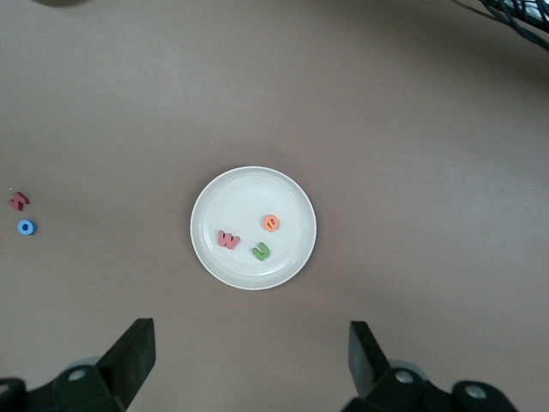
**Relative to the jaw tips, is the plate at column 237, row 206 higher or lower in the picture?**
Higher

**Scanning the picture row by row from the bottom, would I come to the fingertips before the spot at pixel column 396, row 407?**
No

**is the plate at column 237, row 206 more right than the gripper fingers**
No

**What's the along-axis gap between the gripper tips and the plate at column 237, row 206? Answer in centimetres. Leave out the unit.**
38.1

